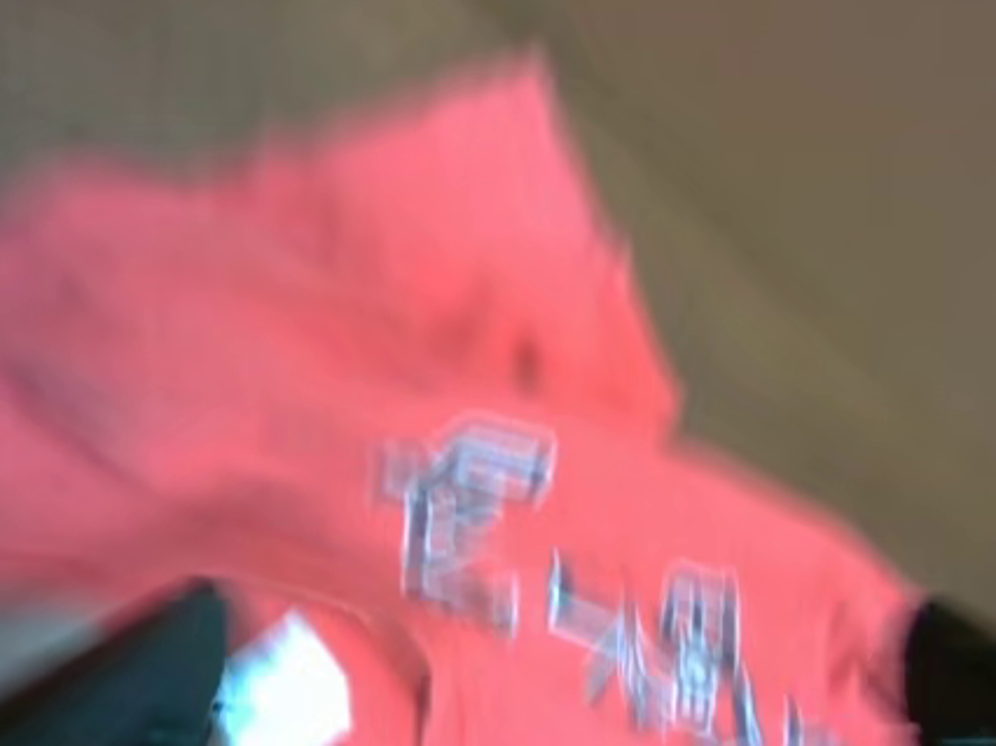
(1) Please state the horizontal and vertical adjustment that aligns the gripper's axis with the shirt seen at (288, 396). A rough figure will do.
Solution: Left: 4 in, down: 2 in.
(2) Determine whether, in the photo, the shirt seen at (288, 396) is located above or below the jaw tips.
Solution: Above.
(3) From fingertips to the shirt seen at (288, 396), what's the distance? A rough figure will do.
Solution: Roughly 7 in.
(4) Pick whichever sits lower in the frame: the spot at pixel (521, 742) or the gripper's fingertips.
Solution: The spot at pixel (521, 742).
